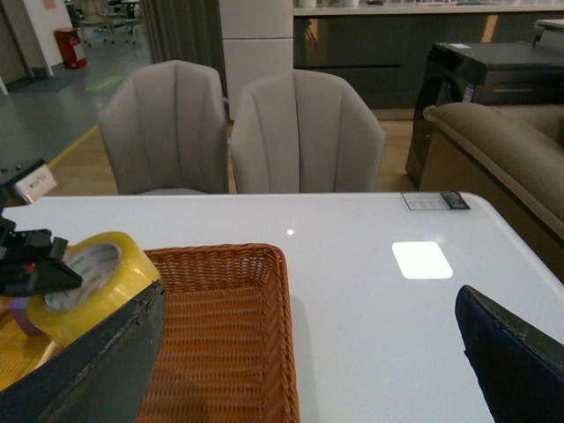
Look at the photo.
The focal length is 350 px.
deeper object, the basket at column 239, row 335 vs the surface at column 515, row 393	The basket at column 239, row 335
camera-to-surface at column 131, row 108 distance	1175 mm
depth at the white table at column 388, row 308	537 mm
